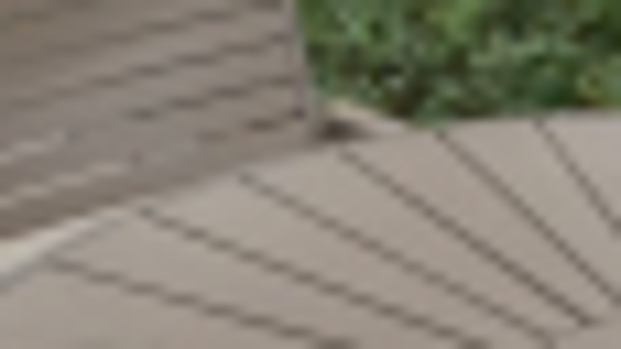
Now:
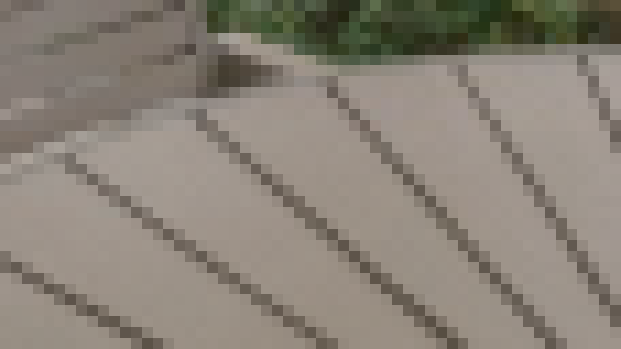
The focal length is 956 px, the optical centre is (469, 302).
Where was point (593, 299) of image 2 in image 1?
out of view
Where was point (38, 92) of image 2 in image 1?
[168, 143]
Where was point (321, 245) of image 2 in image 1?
[444, 234]
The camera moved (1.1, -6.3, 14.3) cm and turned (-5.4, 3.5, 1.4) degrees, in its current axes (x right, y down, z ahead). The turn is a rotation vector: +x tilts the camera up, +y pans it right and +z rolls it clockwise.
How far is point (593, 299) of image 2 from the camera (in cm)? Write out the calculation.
In image 1: out of view, so can't triangulate
Depth by eye: about 33.4 cm
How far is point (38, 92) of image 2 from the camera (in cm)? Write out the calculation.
In image 1: (168, 143)
Lens distortion: too large to triangulate
Depth by eye: about 83.5 cm
